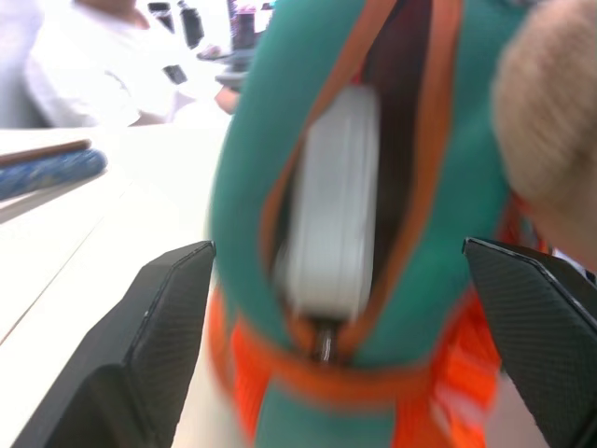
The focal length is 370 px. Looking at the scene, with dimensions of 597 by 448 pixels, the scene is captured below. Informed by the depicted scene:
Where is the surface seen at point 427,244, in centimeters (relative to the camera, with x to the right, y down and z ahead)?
(3.7, 0.5, 10.7)

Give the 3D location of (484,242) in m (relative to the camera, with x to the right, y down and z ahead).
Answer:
(0.047, 0.004, 0.093)

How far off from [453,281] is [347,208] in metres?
0.038

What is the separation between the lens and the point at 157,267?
3.08 inches

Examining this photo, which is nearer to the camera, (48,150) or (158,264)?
(158,264)

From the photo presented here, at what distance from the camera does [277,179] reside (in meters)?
0.103

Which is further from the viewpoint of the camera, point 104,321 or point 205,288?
point 205,288

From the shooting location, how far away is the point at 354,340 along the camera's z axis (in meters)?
0.114

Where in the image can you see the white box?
(335, 200)

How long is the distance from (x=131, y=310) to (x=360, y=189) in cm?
6.6

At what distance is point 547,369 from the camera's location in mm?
69

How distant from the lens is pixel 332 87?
9.5 cm

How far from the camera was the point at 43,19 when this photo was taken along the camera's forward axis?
82.8 cm

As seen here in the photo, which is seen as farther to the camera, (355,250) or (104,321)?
(355,250)

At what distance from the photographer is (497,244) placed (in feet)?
0.295

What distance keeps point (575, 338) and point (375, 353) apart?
2.38 inches

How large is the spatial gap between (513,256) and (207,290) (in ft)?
0.241

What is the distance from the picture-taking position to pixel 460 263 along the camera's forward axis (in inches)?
4.16
